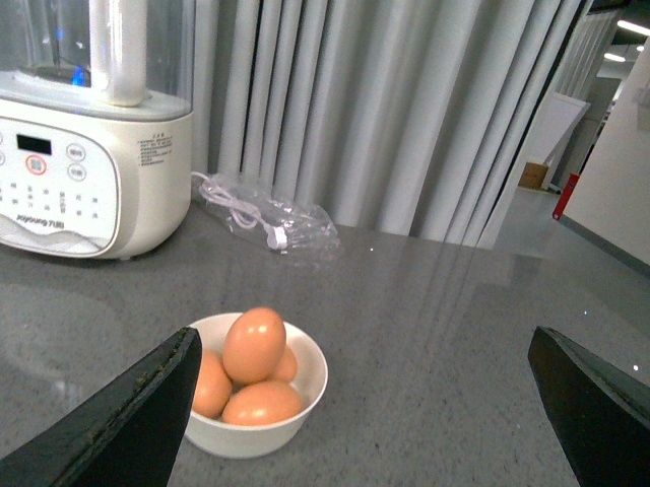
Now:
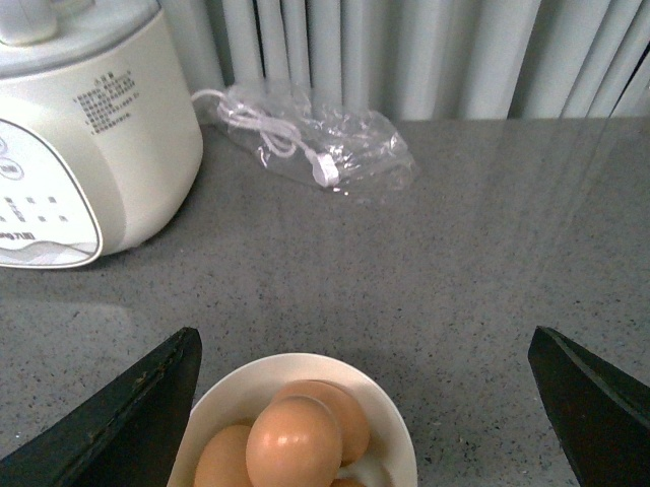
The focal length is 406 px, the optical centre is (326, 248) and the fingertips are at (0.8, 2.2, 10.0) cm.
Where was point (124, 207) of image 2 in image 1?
[137, 221]
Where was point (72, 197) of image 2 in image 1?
[110, 201]
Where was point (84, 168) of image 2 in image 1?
[127, 184]
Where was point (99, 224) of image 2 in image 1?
[119, 225]
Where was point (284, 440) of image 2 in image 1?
[251, 330]
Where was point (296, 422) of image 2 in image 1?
[259, 321]
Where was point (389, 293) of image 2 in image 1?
[315, 314]
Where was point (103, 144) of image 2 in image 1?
[142, 173]
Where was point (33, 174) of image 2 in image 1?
[91, 179]
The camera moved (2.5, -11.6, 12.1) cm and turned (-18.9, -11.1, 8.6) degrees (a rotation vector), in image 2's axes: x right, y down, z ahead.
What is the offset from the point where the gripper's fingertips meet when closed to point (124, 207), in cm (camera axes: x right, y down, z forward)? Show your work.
Match in image 1: (137, 221)
Lens distortion: small
Without the rotation = (137, 221) rotated by (18.9, 11.1, -8.6) degrees = (205, 109)
Shift in y = 109 - 207 = -98 px
Pixels from centre = 109 - 248 = -139 px
Depth = (focal length * move down - pixels from centre * move ahead) / shift = (406 * (-11.6) - (-139) * 12.1) / (-98) = (-4709.6 - (-1681.9)) / (-98) = -3027.7 / (-98) = 30.9 cm
Right of the camera = (x - centre x) * depth / focal length = (124 - 326) * 30.9 / 406 = -15.4 cm
Down from the camera = (y - centre y) * depth / focal length = (207 - 248) * 30.9 / 406 = -3.1 cm
Offset = (right, down, depth) - fingertips = (-15.4, -3.1, 30.9) - (0.8, 2.2, 10.0) = (-16.2, -5.3, 20.9) cm
If I closed now, would that point be between the fingertips? no
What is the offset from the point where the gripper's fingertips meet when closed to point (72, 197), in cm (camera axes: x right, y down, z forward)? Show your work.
Match in image 1: (110, 201)
Lens distortion: small
Without the rotation = (110, 201) rotated by (18.9, 11.1, -8.6) degrees = (175, 94)
Shift in x = 175 - 72 = 103 px
Pixels from centre = 175 - 326 = -151 px
Depth = (focal length * move right - pixels from centre * move ahead) / shift = (406 * 2.5 - (-151) * 12.1) / 103 = (1015 - (-1827.1)) / 103 = 2842.1 / 103 = 27.6 cm
Right of the camera ~ -17.4 cm
Down from the camera ~ -3.5 cm
Offset = (right, down, depth) - fingertips = (-17.4, -3.5, 27.6) - (0.8, 2.2, 10.0) = (-18.2, -5.7, 17.6) cm
If I closed now, would that point be between the fingertips? no
